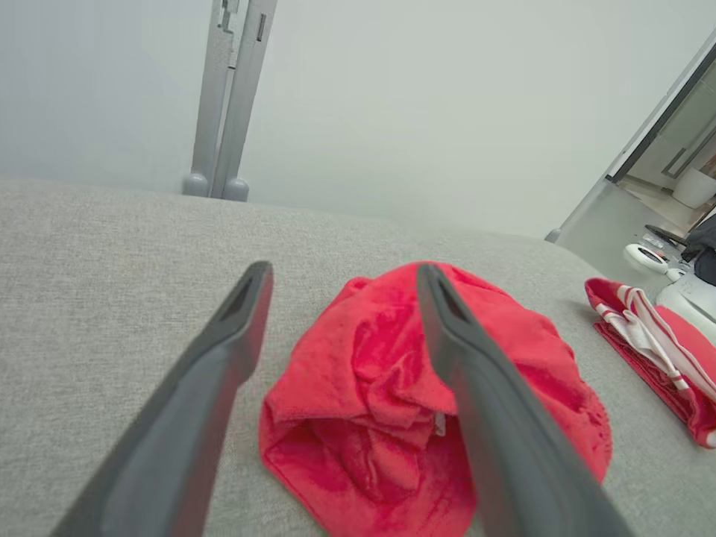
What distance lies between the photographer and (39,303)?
0.18 m

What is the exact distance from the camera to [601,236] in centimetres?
228.7

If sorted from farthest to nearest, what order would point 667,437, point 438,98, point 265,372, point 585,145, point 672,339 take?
point 585,145, point 438,98, point 672,339, point 667,437, point 265,372

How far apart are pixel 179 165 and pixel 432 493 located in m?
0.59

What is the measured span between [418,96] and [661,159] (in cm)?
465.8

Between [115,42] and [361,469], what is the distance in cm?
57.0

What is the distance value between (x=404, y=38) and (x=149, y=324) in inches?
22.97

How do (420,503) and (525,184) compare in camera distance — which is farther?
(525,184)

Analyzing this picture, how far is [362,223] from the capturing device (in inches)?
16.02

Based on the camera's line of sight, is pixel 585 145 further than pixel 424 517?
Yes

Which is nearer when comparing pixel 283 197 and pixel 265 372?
pixel 265 372

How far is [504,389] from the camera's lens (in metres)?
0.07

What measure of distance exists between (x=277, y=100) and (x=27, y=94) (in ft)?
1.12

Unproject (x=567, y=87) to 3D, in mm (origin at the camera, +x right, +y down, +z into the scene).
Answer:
(437, -378, 762)

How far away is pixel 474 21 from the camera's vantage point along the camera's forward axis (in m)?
0.60

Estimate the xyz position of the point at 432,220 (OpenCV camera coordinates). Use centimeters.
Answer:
(17.8, -11.7, 87.9)

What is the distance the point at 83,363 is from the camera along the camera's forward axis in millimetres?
169

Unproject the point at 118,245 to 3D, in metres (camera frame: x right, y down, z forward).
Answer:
(-0.165, -0.016, 0.238)

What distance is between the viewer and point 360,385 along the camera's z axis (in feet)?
0.52

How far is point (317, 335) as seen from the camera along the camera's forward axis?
167 millimetres

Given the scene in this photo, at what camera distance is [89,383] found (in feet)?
0.53

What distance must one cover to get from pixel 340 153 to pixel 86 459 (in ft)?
2.01

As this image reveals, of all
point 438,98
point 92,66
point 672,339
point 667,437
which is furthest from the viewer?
point 438,98
